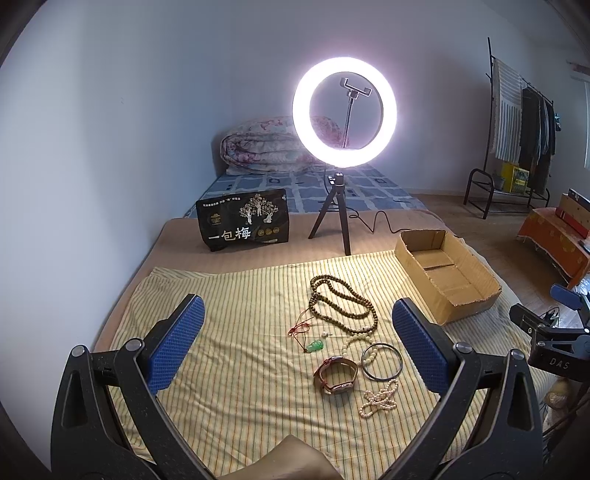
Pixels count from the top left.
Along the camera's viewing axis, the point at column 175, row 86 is 25.3 inches out.
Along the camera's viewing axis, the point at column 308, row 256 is 22.5 inches out.
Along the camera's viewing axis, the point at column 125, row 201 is 18.2 inches out.
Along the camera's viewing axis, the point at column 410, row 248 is 21.7 inches out.
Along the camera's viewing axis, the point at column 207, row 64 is 36.2 inches out.
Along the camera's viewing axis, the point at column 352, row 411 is 9.3 inches out.
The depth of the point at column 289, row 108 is 61.7 inches.
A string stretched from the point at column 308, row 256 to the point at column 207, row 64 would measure 45.5 inches.
